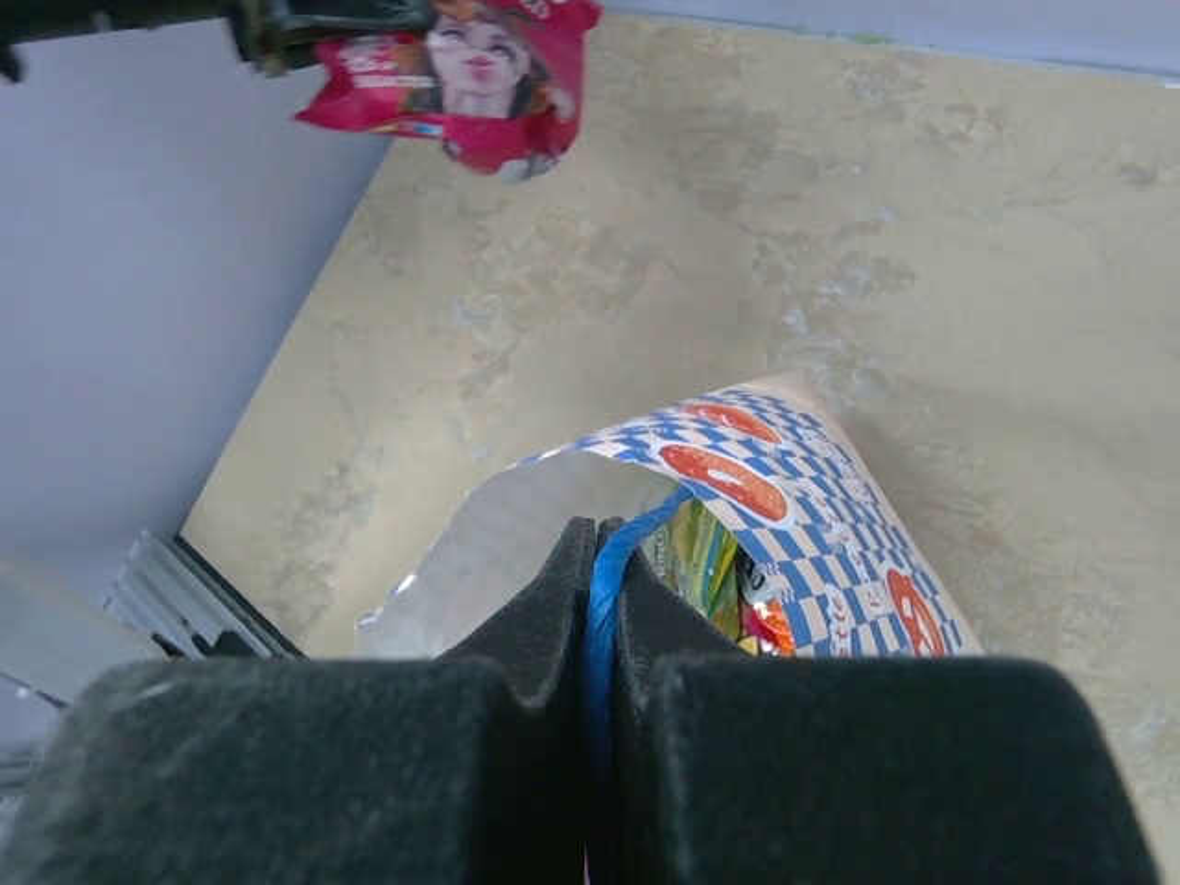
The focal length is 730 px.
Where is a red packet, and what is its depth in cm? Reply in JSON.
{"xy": [485, 83], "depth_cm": 39.7}
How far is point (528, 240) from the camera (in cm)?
69.6
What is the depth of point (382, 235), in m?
0.791
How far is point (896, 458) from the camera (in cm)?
49.8
